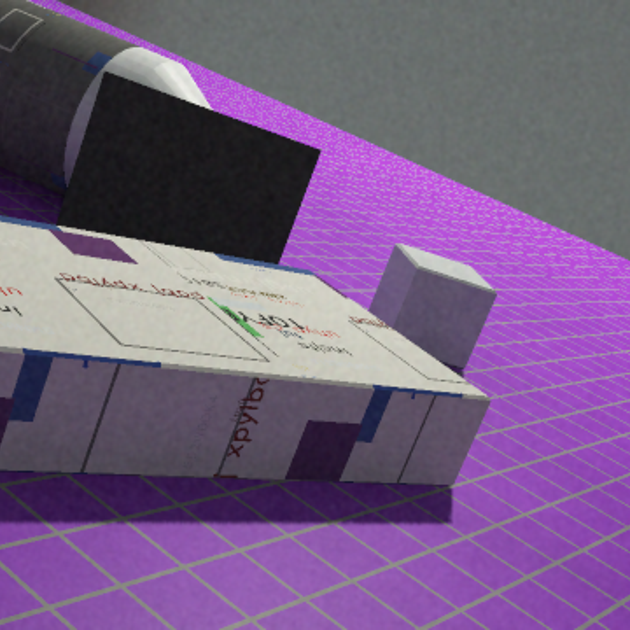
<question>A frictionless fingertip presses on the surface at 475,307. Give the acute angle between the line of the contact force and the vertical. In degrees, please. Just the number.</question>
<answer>90</answer>
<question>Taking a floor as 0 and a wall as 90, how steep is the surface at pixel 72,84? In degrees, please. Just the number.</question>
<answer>65</answer>
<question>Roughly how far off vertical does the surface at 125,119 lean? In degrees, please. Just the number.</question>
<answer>0</answer>
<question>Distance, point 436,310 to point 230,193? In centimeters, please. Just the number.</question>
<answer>8.3</answer>
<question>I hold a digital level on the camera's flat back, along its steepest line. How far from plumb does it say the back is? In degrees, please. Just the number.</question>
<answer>15</answer>
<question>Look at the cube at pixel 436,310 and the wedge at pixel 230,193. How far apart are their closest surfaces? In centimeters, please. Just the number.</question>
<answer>4.5</answer>
